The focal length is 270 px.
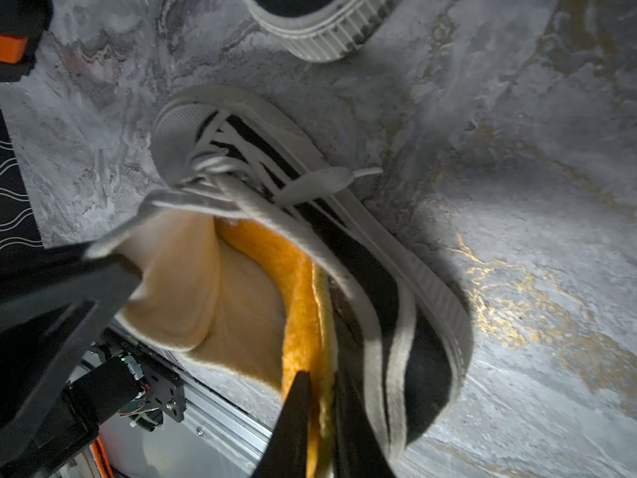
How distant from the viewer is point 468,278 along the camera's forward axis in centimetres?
15.0

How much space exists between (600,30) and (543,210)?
68mm

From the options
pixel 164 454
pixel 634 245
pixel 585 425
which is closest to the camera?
pixel 634 245

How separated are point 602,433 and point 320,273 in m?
0.175

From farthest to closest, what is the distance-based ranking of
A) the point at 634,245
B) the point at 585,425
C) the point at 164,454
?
the point at 164,454, the point at 585,425, the point at 634,245

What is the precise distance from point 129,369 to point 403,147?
43.1 cm

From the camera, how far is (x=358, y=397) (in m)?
0.080

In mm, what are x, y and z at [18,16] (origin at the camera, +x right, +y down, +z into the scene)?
(-280, -194, 251)

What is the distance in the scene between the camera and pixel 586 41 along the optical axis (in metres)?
0.105

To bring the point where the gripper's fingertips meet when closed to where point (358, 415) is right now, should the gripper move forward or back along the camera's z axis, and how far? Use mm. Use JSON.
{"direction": "back", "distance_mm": 24}

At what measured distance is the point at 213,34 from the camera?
0.595 feet

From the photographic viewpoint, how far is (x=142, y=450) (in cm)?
48.6

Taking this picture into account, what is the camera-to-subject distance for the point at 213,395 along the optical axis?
323 mm

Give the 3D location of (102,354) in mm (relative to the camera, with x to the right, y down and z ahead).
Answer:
(-320, 160, 406)

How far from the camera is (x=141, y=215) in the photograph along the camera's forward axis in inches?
3.89

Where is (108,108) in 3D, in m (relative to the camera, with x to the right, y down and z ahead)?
(-0.201, -0.117, 0.257)

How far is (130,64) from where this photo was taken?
227 millimetres

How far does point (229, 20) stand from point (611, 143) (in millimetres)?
215

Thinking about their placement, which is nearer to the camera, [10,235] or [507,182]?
[507,182]

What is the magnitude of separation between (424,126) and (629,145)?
0.082 m

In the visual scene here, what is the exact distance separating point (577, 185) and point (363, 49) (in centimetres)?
12.0

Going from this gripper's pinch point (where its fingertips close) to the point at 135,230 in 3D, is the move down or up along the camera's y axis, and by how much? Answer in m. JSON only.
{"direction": "up", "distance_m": 0.052}

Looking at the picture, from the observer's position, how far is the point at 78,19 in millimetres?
242

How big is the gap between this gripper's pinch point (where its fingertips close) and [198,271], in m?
0.081

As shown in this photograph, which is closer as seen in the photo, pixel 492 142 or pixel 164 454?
pixel 492 142

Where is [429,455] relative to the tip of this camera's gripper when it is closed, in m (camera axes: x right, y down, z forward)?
(0.079, 0.099, 0.101)

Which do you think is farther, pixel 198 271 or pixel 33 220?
pixel 33 220
